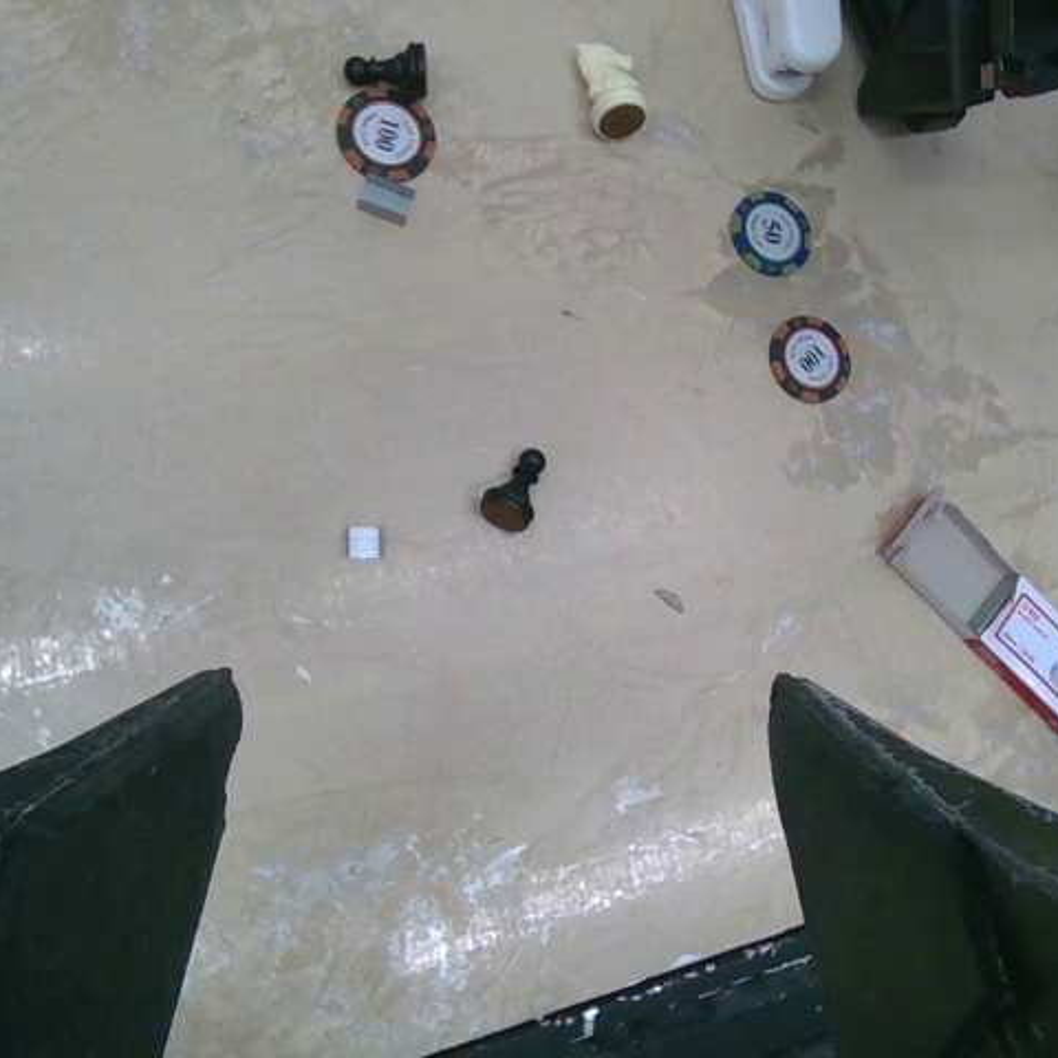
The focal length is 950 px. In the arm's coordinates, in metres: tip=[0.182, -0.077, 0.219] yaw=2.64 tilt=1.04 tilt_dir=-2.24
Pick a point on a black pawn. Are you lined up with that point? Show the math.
Black pawn: pixel (503, 501)
Going straight down, the gripper lands at: (374, 700)
Error right in the picture ≈ 0.043 m
Error up in the picture ≈ 0.073 m
Picture right, in the arm's axes = (cos(yaw), sin(yaw)) = (cos(2.64), sin(2.64)) = (-0.877, 0.481)
Picture up, in the arm's axes = (-sin(yaw), cos(yaw)) = (-0.481, -0.877)
Move = error right · picture right + error up · picture up = 0.043 · (-0.877, 0.481) + 0.073 · (-0.481, -0.877) = (-0.073, -0.043) m
New position = tip + move = (0.182, -0.077) + (-0.073, -0.043) = (0.109, -0.120) m
Length of the move = √((-0.073)² + (-0.043)²) = 0.085 m
Lined up (within 0.02 m)? 0.085 ≥ 0.02, so no
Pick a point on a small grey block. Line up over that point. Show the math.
Small grey block: pixel (386, 199)
Going straight down, the gripper lands at: (374, 700)
Error right in the picture ≈ -0.003 m
Error up in the picture ≈ 0.195 m
Picture right, in the arm's axes = (cos(yaw), sin(yaw)) = (cos(2.64), sin(2.64)) = (-0.877, 0.481)
Picture up, in the arm's axes = (-sin(yaw), cos(yaw)) = (-0.481, -0.877)
Move = error right · picture right + error up · picture up = -0.003 · (-0.877, 0.481) + 0.195 · (-0.481, -0.877) = (-0.091, -0.172) m
New position = tip + move = (0.182, -0.077) + (-0.091, -0.172) = (0.091, -0.249) m
Length of the move = √((-0.091)² + (-0.172)²) = 0.195 m
Already lined up (within 0.02 m)? 0.195 ≥ 0.02, so no
